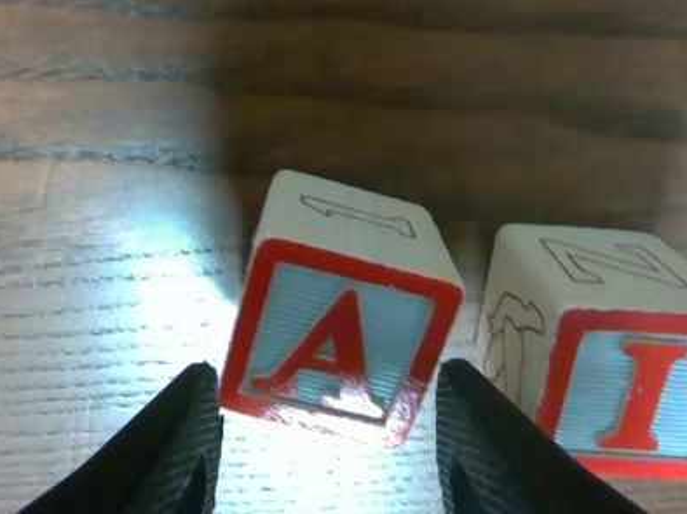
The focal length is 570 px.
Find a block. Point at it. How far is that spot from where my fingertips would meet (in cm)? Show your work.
Where the fingertips would meet: at (319, 405), depth ≈ 9.5 cm
Block: at (351, 298), depth ≈ 7.9 cm
Forward = object depth - fingertip depth = 7.9 - 9.5 = -1.6 cm
Right of the fingertips ≈ 0.4 cm
Down from the fingertips ≈ -2.1 cm
Straight-line distance = √(forward² + right² + down²) = √((-1.6)² + 0.4² + (-2.1)²) = 2.7 cm
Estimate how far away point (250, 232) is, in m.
0.107
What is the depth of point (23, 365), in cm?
11.8
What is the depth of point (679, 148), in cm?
10.2
